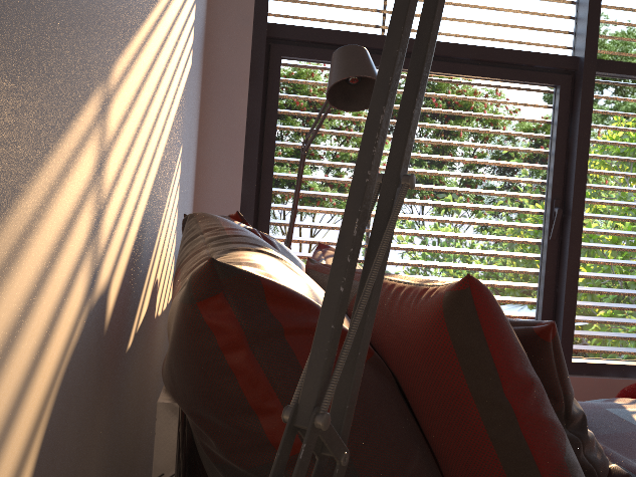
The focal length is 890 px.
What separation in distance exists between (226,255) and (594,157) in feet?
10.2

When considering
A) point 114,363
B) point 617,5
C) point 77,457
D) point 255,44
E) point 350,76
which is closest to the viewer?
point 77,457

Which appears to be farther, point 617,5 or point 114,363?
point 617,5

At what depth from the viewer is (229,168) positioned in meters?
3.75

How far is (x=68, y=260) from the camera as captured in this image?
3.05ft

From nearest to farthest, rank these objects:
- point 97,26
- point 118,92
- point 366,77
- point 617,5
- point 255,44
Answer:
point 97,26, point 118,92, point 366,77, point 255,44, point 617,5

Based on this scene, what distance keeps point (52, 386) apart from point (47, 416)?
0.03m

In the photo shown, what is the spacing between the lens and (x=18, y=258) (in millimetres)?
711

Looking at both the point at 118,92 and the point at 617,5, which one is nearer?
the point at 118,92

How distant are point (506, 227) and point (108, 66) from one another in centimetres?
316

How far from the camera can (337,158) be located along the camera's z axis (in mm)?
3967

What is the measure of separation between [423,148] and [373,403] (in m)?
2.87

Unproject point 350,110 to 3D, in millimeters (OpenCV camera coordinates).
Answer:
(108, -426, 2980)

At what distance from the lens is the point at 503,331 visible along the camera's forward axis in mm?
1230

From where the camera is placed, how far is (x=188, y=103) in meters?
2.84

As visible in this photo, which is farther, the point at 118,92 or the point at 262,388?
the point at 118,92

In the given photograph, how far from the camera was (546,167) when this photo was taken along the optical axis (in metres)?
4.06

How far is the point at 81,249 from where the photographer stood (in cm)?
101

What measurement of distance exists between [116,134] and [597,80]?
3309 millimetres

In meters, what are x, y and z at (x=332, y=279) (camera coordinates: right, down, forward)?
(0.01, 0.02, 0.46)

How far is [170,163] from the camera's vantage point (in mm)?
2244

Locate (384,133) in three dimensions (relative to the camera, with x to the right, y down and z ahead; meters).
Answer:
(0.04, -0.06, 0.48)

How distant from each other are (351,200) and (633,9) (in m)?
4.03
